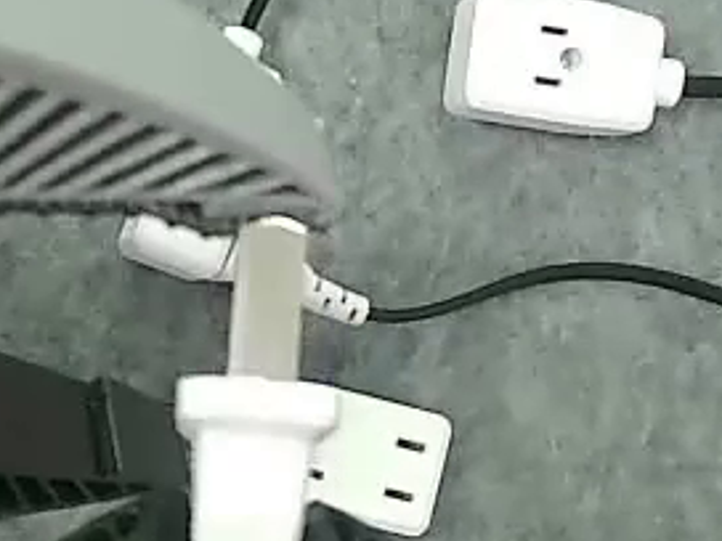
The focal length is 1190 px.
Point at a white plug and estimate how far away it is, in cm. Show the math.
Location: (542, 59)
Endpoints: (453, 45), (683, 83)
Apparent size = √((683 - 453)² + (83 - 45)²) = 233 px
Real size ≈ 5.9 cm
Distance = focal length × real size / apparent size = 1190 × 5.9 / 233 = 30.1 cm
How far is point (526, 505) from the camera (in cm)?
30.9
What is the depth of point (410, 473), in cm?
28.1
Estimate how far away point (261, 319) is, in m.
0.12
